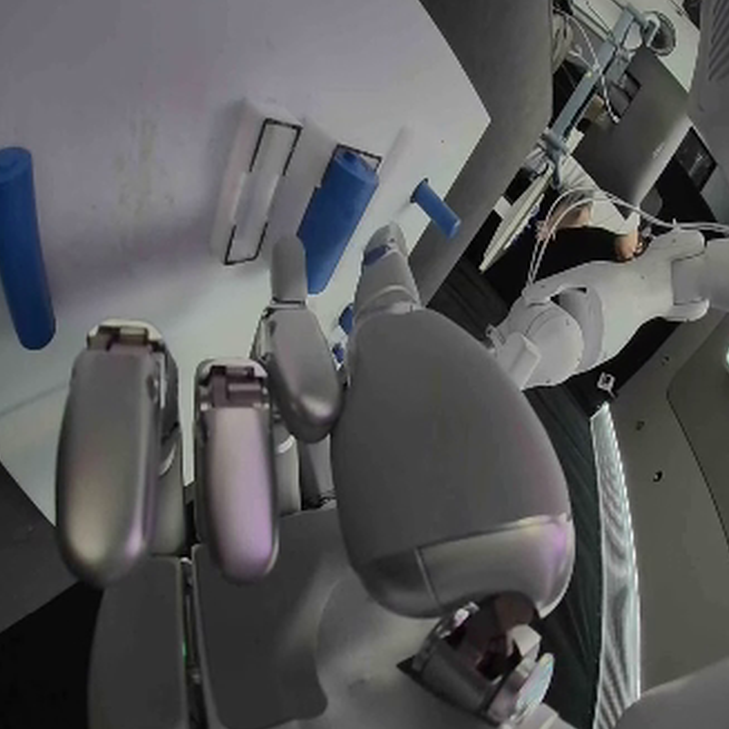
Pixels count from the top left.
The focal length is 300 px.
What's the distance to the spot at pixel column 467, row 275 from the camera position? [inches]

Roughly 90.9 inches.

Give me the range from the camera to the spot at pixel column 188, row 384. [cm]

I'd estimate 17.1 centimetres.

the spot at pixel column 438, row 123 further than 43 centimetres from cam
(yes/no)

No

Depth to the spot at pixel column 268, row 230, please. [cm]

12.2 centimetres, roughly.

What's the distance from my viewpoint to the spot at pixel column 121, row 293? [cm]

Roughly 9.2 centimetres from the viewpoint.

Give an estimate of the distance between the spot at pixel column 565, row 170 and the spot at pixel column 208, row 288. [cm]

Estimated: 148.2 centimetres.

